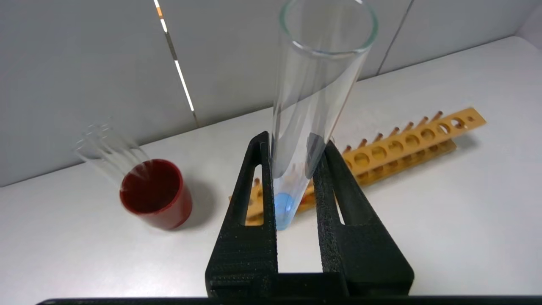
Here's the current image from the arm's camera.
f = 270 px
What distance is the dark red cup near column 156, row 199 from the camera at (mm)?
Roughly 425 mm from the viewpoint.
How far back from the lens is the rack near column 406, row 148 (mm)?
Its depth is about 400 mm.
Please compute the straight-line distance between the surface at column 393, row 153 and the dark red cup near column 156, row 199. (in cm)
Around 36.5 cm, point to point.
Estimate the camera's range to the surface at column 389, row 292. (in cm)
Roughly 6.6 cm.
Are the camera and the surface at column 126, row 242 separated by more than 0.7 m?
no
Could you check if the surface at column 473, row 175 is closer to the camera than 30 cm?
no
